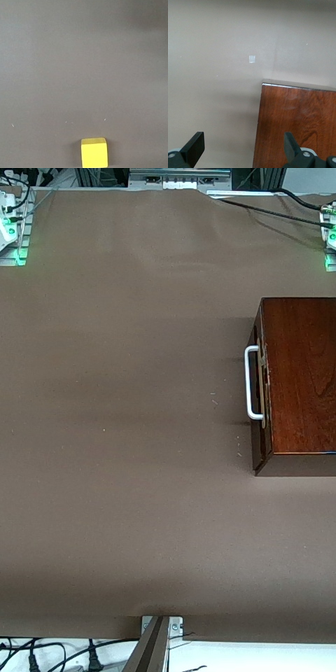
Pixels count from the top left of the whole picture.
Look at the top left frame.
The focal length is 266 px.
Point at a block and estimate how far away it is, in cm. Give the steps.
Pixel: (94, 152)
Edges: (80, 154), (108, 152)
Apparent size = sqrt((108 - 80)^2 + (154 - 152)^2) = 28 px
Real size ≈ 5.2 cm
Depth = focal length * real size / apparent size = 266 * 5.2 / 28 = 49.4 cm
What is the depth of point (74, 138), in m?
0.56
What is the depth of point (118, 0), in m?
0.52
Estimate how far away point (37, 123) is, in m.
0.55
